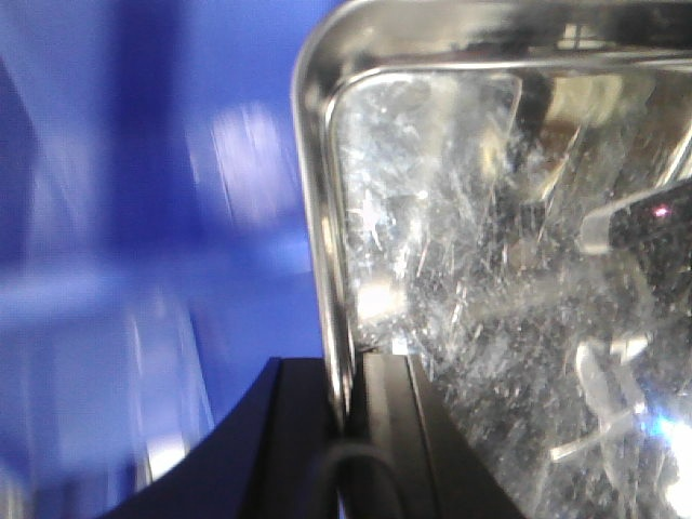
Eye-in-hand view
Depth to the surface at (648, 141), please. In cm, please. 16.5
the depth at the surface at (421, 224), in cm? 14.6
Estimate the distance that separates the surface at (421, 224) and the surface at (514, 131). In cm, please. 4.0
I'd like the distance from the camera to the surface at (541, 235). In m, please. 0.156
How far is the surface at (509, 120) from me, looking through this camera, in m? 0.155
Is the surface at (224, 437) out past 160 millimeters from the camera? no
